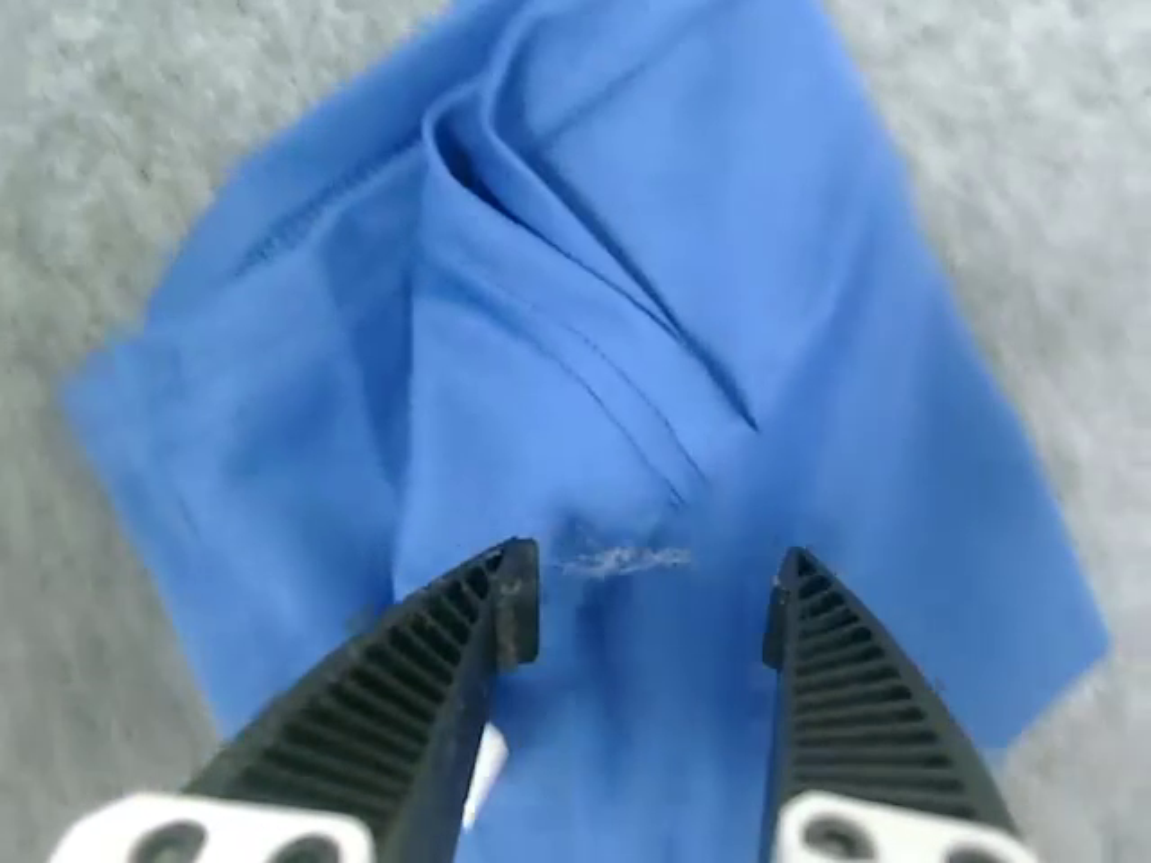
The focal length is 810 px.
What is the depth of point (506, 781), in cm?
15.3
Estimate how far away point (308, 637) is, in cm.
15.0
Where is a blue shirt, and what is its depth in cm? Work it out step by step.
Location: (610, 342)
Opposite edges: (177, 632), (945, 283)
Apparent span = √((945 - 177)² + (632 - 283)²) = 844 px
Real span ≈ 16.9 cm
Depth = focal length × real span / apparent span = 810 × 16.9 / 844 = 16.2 cm
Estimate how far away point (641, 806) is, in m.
0.16
